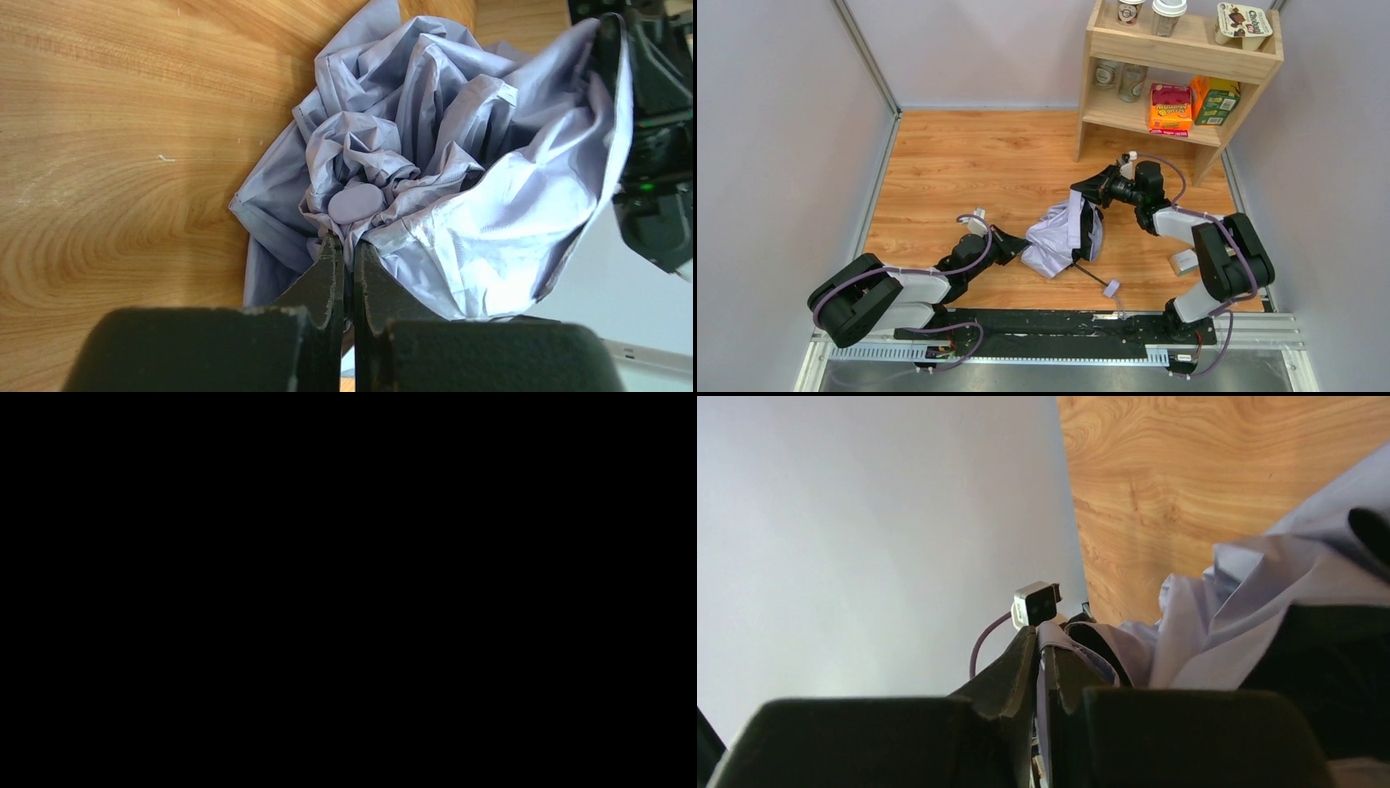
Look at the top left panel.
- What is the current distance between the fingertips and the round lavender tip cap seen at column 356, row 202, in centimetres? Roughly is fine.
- roughly 2 cm
